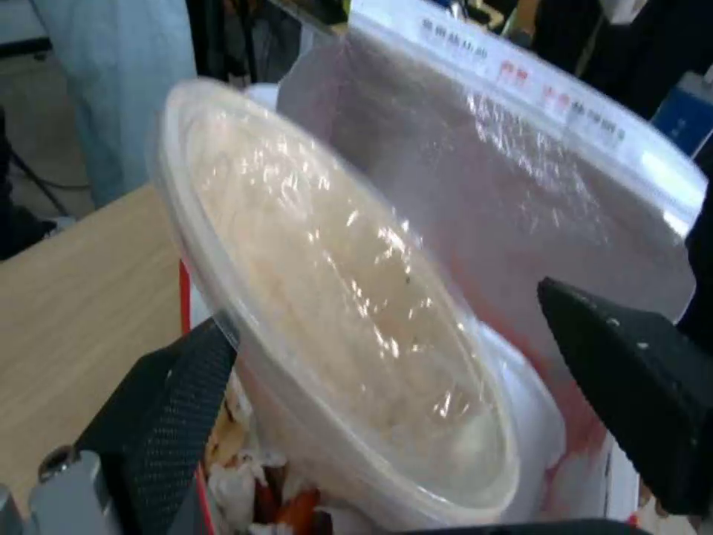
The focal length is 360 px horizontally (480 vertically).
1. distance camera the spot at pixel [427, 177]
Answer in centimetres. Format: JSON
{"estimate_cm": 32.4}
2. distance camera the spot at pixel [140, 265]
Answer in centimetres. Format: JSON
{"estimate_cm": 47.0}
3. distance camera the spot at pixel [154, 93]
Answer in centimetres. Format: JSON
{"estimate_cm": 75.4}
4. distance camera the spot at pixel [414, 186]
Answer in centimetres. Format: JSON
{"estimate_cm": 33.3}
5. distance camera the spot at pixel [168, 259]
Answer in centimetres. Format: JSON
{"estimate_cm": 48.3}
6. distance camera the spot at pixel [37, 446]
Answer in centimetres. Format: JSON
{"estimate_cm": 34.0}
